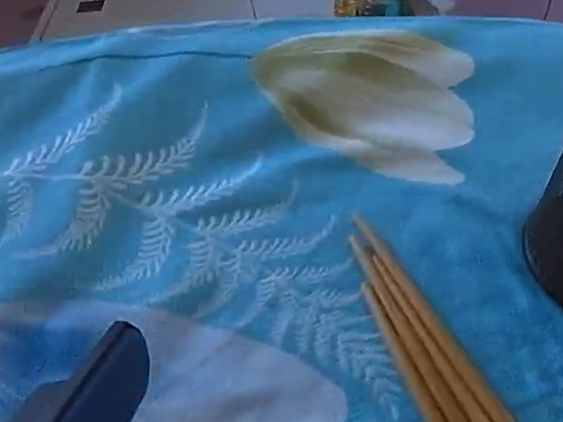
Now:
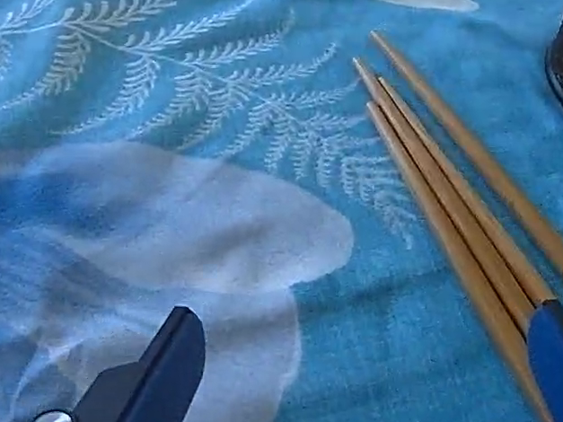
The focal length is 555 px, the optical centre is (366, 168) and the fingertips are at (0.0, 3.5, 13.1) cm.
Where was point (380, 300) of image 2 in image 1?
out of view
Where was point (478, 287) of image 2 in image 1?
out of view
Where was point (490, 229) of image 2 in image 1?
[463, 401]
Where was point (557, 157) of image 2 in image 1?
[527, 332]
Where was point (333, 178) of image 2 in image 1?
[330, 352]
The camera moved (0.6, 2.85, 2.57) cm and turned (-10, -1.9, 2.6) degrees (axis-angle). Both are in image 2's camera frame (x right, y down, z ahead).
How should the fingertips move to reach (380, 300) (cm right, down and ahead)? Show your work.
Match in image 1: out of view, so can't triangulate
Estimated depth ≈ 14.4 cm
Right of the camera = (x - centre x) × depth / focal length = (380 - 366) × 14.4 / 555 = 0.4 cm
Down from the camera = (y - centre y) × depth / focal length = (300 - 168) × 14.4 / 555 = 3.4 cm
Offset = (right, down, depth) - fingertips = (0.4, 3.4, 14.4) - (0.0, 3.5, 13.1) = (0.4, -0.1, 1.3) cm
Between the fingers? maybe
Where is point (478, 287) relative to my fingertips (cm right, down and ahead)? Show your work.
Match in image 1: out of view, so can't triangulate
Estimated depth ≈ 14.7 cm
Right of the camera ≈ 3.0 cm
Down from the camera ≈ 3.3 cm
Offset = (right, down, depth) - fingertips = (3.0, 3.3, 14.7) - (0.0, 3.5, 13.1) = (3.0, -0.2, 1.6) cm
Between the fingers? no
